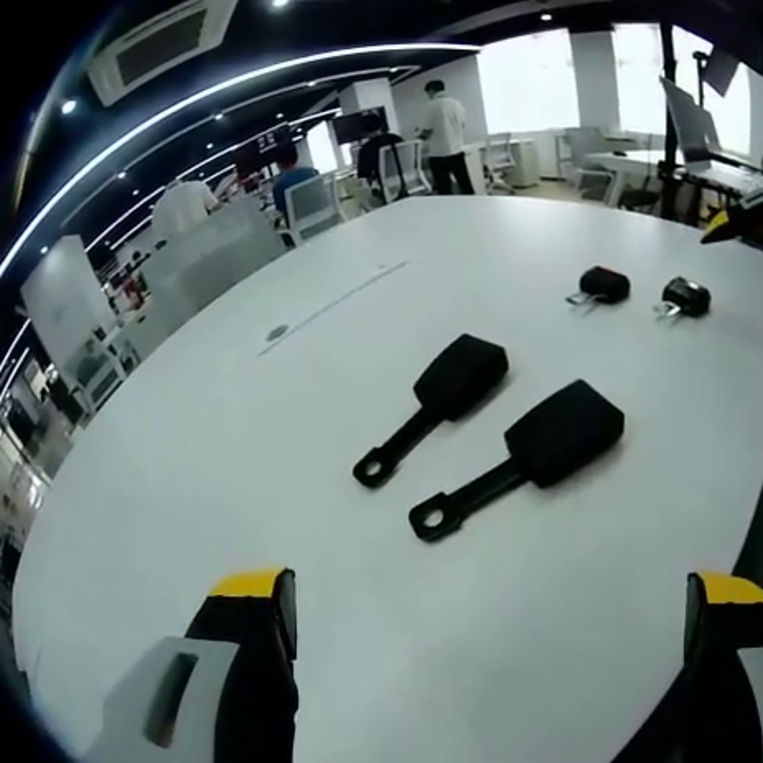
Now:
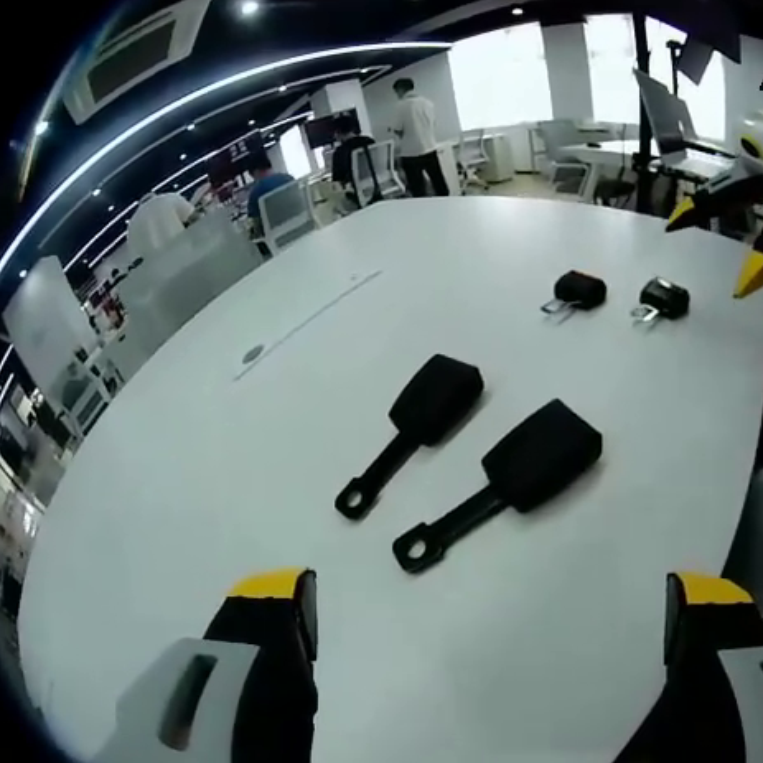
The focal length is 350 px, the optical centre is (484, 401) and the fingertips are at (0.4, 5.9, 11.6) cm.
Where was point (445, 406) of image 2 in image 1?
[470, 383]
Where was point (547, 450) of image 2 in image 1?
[570, 428]
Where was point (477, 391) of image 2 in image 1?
[501, 371]
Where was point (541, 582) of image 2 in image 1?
[558, 557]
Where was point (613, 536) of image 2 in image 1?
[632, 516]
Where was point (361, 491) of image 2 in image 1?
[380, 461]
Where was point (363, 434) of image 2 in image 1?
[385, 408]
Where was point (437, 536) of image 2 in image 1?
[455, 506]
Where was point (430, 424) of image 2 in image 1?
[454, 400]
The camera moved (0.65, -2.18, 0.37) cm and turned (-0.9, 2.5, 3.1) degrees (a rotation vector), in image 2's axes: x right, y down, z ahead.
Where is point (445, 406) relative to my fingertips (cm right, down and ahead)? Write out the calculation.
Same point in image 1: (470, 383)
Lens distortion: small
With the camera's turn undone = (470, 383) rotated by (0.9, -2.5, -3.1) degrees = (454, 379)
Shift in y = 379 - 406 = -27 px
Pixels from centre = 379 - 401 = -22 px
Depth = (focal length * move down - pixels from centre * move ahead) / shift = (350 * (-2.18) - (-22) * 0.37) / (-27) = (-763 - (-8.14)) / (-27) = -754.86 / (-27) = 28.0 cm
Right of the camera = (x - centre x) * depth / focal length = (445 - 484) * 28.0 / 350 = -3.1 cm
Down from the camera = (y - centre y) * depth / focal length = (406 - 401) * 28.0 / 350 = 0.4 cm
From the fingertips = (right, down, depth) - fingertips = (-3.1, 0.4, 28.0) - (0.4, 5.9, 11.6) = (-3.5, -5.5, 16.4) cm
Would closing now pinch that exact spot? no
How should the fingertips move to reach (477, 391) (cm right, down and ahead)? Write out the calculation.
Same point in image 1: (501, 371)
Lens distortion: small
With the camera's turn undone = (501, 371) rotated by (0.9, -2.5, -3.1) degrees = (484, 365)
Shift in y = 365 - 391 = -26 px
Pixels from centre = 365 - 401 = -36 px
Depth = (focal length * move down - pixels from centre * move ahead) / shift = (350 * (-2.18) - (-36) * 0.37) / (-26) = (-763 - (-13.32)) / (-26) = -749.68 / (-26) = 28.8 cm
Right of the camera = (x - centre x) * depth / focal length = (477 - 484) * 28.8 / 350 = -0.6 cm
Down from the camera = (y - centre y) * depth / focal length = (391 - 401) * 28.8 / 350 = -0.8 cm
From the fingertips = (right, down, depth) - fingertips = (-0.6, -0.8, 28.8) - (0.4, 5.9, 11.6) = (-1.0, -6.7, 17.2) cm
Would closing now pinch that exact spot? no
